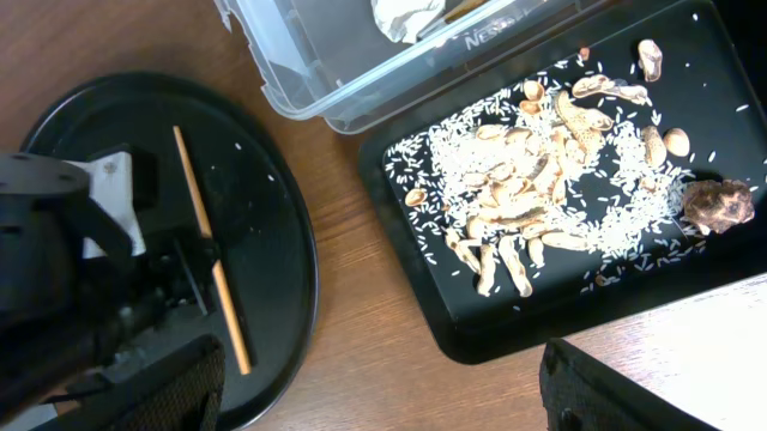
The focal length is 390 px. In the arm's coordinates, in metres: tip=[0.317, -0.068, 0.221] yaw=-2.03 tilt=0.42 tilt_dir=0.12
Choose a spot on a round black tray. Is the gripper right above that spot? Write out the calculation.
Round black tray: at (126, 108)
Going straight down, the gripper lands at: (447, 236)
Gap right in the image ≈ -0.313 m
Gap up in the image ≈ 0.114 m
Image right, in the arm's axes = (cos(yaw), sin(yaw)) = (cos(-2.03), sin(-2.03)) = (-0.443, -0.896)
Image up, in the arm's axes = (-sin(yaw), cos(yaw)) = (0.896, -0.443)
Move = gap right × image right + gap up × image up = -0.313 × (-0.443, -0.896) + 0.114 × (0.896, -0.443) = (0.241, 0.230) m
New position = tip + move = (0.317, -0.068) + (0.241, 0.230) = (0.558, 0.162) m
Length of the move = √(0.241² + 0.230²) = 0.333 m
Lined up (within 0.02 m)? 0.333 ≥ 0.02, so no
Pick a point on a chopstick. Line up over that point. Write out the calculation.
Chopstick: at (222, 286)
Going straight down, the gripper lands at: (447, 236)
Gap right in the image ≈ -0.210 m
Gap up in the image ≈ -0.057 m
Image right, in the arm's axes = (cos(yaw), sin(yaw)) = (cos(-2.03), sin(-2.03)) = (-0.443, -0.896)
Image up, in the arm's axes = (-sin(yaw), cos(yaw)) = (0.896, -0.443)
Move = gap right × image right + gap up × image up = -0.210 × (-0.443, -0.896) + (-0.057) × (0.896, -0.443) = (0.042, 0.213) m
New position = tip + move = (0.317, -0.068) + (0.042, 0.213) = (0.359, 0.145) m
Length of the move = √(0.042² + 0.213²) = 0.217 m
Lined up already (within 0.02 m)? 0.217 ≥ 0.02, so no
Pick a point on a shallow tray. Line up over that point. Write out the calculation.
Shallow tray: at (483, 327)
Going straight down, the gripper lands at: (447, 236)
Gap right in the image ≈ 0.030 m
Gap up in the image ≈ -0.073 m
Image right, in the arm's axes = (cos(yaw), sin(yaw)) = (cos(-2.03), sin(-2.03)) = (-0.443, -0.896)
Image up, in the arm's axes = (-sin(yaw), cos(yaw)) = (0.896, -0.443)
Move = gap right × image right + gap up × image up = 0.030 × (-0.443, -0.896) + (-0.073) × (0.896, -0.443) = (-0.079, 0.005) m
New position = tip + move = (0.317, -0.068) + (-0.079, 0.005) = (0.238, -0.063) m
Length of the move = √((-0.079)² + 0.005²) = 0.079 m
Lined up already (within 0.02 m)? 0.079 ≥ 0.02, so no
